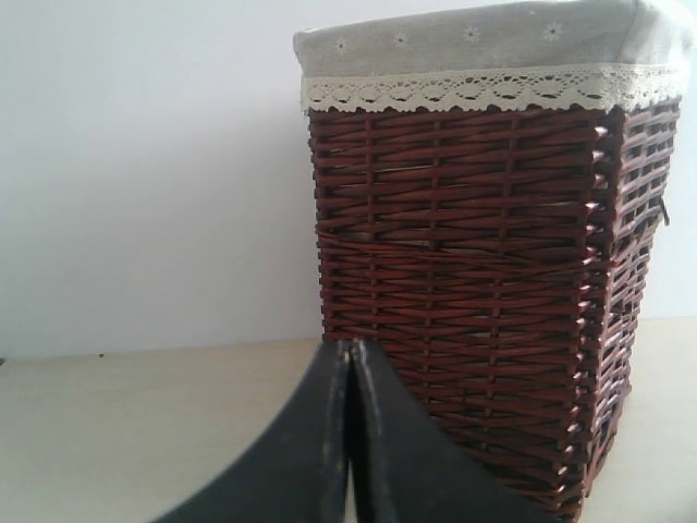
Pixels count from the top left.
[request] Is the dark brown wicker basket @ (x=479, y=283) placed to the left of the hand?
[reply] No.
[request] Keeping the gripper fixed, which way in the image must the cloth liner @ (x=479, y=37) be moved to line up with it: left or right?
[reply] left
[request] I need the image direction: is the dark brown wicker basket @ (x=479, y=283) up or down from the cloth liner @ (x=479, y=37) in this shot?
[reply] down
